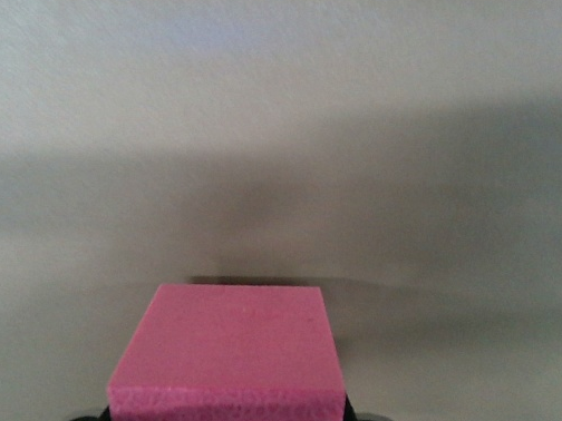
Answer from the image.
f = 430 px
Estimate how far from the lens the spot at column 163, row 51 is. Round it. Answer: 0.14 m
How far into the scene is the spot at column 105, row 204, counting from the camera? Round it. Answer: 0.16 m
Report the depth value at the spot at column 539, row 251. Round it. Answer: 0.17 m
How far apart, point to point, are the spot at column 359, row 379 and the spot at column 234, row 235? Round it. Answer: 0.08 m
Is the spot at column 234, row 235 less than 0.07 m away from where the picture was taken? Answer: No
Range to the spot at column 359, row 379? Round it. Answer: 0.18 m
The spot at column 214, row 258 — depth? Round it. Answer: 0.17 m
Does the spot at column 143, row 188 lie beyond 0.1 m of the camera? Answer: Yes
